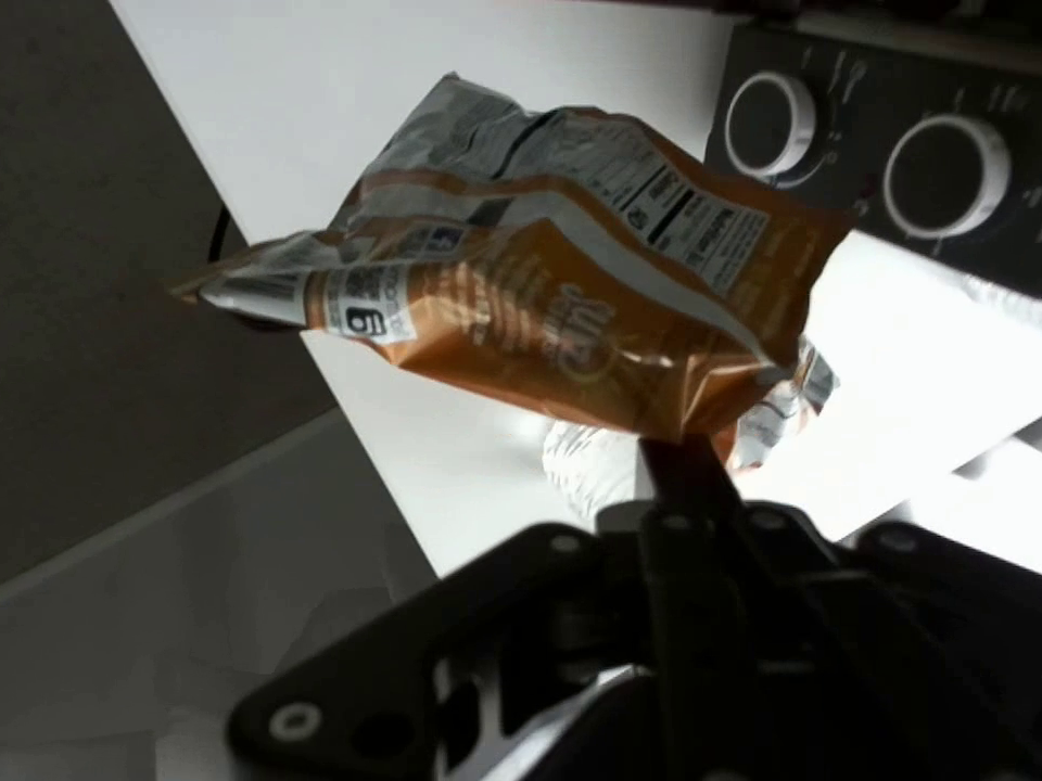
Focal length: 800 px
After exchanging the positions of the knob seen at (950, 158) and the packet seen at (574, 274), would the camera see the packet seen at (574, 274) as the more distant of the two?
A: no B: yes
B
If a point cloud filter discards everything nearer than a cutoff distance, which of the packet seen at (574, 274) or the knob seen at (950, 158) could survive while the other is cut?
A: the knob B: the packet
A
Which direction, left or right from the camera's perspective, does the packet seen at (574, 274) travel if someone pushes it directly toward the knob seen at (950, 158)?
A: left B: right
B
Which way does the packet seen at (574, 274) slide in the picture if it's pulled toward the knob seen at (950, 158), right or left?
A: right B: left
A
